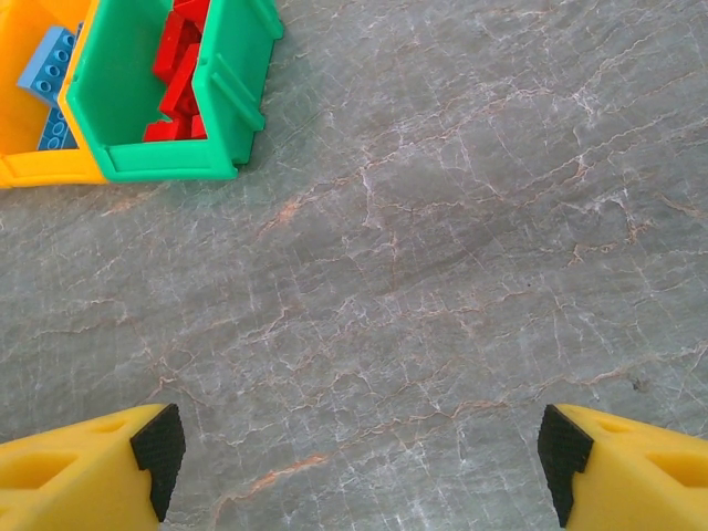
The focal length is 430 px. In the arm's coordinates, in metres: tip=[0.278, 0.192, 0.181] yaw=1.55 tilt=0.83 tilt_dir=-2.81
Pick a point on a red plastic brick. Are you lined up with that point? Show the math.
Red plastic brick: at (180, 32)
Where the gripper would land if it went straight down: (462, 411)
Error right in the picture ≈ -0.206 m
Error up in the picture ≈ 0.301 m
Picture right, in the arm's axes = (cos(yaw), sin(yaw)) = (cos(1.55), sin(1.55)) = (0.021, 1.000)
Picture up, in the arm's axes = (-sin(yaw), cos(yaw)) = (-1.000, 0.021)
Move = error right × picture right + error up × picture up = -0.206 × (0.021, 1.000) + 0.301 × (-1.000, 0.021) = (-0.305, -0.200) m
Goal = tip + move = (0.278, 0.192) + (-0.305, -0.200) = (-0.027, -0.008) m
Distance to move = √((-0.305)² + (-0.200)²) = 0.365 m
Lined up (within 0.02 m)? 0.365 ≥ 0.02, so no
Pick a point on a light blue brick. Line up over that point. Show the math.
Light blue brick: at (42, 76)
Where the gripper would land if it went straight down: (462, 411)
Error right in the picture ≈ -0.330 m
Error up in the picture ≈ 0.272 m
Picture right, in the arm's axes = (cos(yaw), sin(yaw)) = (cos(1.55), sin(1.55)) = (0.021, 1.000)
Picture up, in the arm's axes = (-sin(yaw), cos(yaw)) = (-1.000, 0.021)
Move = error right × picture right + error up × picture up = -0.330 × (0.021, 1.000) + 0.272 × (-1.000, 0.021) = (-0.279, -0.324) m
Goal = tip + move = (0.278, 0.192) + (-0.279, -0.324) = (-0.001, -0.132) m
Distance to move = √((-0.279)² + (-0.324)²) = 0.428 m
Lined up before moving (within 0.02 m)? 0.428 ≥ 0.02, so no
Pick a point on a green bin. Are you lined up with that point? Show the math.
Green bin: at (114, 94)
Where the gripper would land if it went straight down: (462, 411)
Error right in the picture ≈ -0.245 m
Error up in the picture ≈ 0.234 m
Picture right, in the arm's axes = (cos(yaw), sin(yaw)) = (cos(1.55), sin(1.55)) = (0.021, 1.000)
Picture up, in the arm's axes = (-sin(yaw), cos(yaw)) = (-1.000, 0.021)
Move = error right × picture right + error up × picture up = -0.245 × (0.021, 1.000) + 0.234 × (-1.000, 0.021) = (-0.239, -0.240) m
Goal = tip + move = (0.278, 0.192) + (-0.239, -0.240) = (0.039, -0.048) m
Distance to move = √((-0.239)² + (-0.240)²) = 0.339 m
Lined up (within 0.02 m)? 0.339 ≥ 0.02, so no
